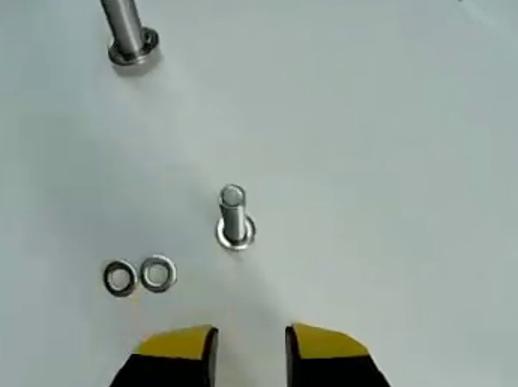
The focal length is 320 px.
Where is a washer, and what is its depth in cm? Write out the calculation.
Location: (158, 287)
Edges: (158, 255), (158, 293)
Apparent size = 293 - 255 = 38 px
Physical size ≈ 1.9 cm
Distance from the camera = focal length * physical size / apparent size = 320 * 1.9 / 38 = 16.0 cm
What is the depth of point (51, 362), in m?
0.13
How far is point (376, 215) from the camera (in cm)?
16.3
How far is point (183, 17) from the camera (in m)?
0.22
